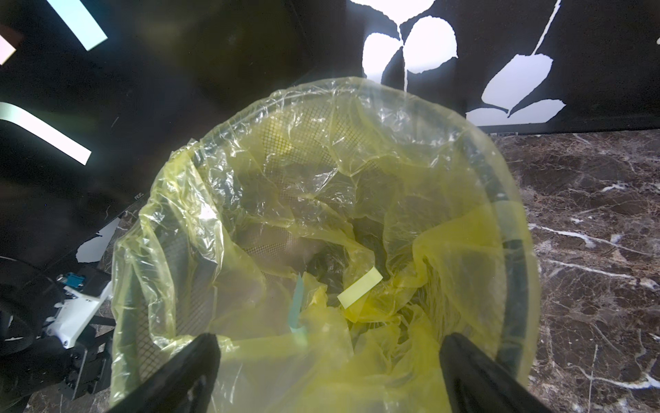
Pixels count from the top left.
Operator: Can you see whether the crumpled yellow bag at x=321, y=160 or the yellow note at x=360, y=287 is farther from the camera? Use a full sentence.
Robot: Given the crumpled yellow bag at x=321, y=160 and the yellow note at x=360, y=287, the farther one from the lens is the yellow note.
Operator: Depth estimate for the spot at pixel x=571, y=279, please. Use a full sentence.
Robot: The spot at pixel x=571, y=279 has a depth from the camera of 304 millimeters.
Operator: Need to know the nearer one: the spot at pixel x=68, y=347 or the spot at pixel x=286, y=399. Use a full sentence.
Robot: Between the spot at pixel x=68, y=347 and the spot at pixel x=286, y=399, the one more in the foreground is the spot at pixel x=286, y=399.
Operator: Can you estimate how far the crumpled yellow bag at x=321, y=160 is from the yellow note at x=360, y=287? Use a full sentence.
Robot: As the crow flies, the yellow note at x=360, y=287 to the crumpled yellow bag at x=321, y=160 is 179 millimeters.
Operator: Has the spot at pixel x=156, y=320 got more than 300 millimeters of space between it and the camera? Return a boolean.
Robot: false
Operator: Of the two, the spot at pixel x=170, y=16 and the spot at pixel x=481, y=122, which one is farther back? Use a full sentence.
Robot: Between the spot at pixel x=170, y=16 and the spot at pixel x=481, y=122, the object deeper in the scene is the spot at pixel x=481, y=122.
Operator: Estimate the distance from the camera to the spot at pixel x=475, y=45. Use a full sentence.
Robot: Seen from the camera, the spot at pixel x=475, y=45 lies at a depth of 329 millimeters.
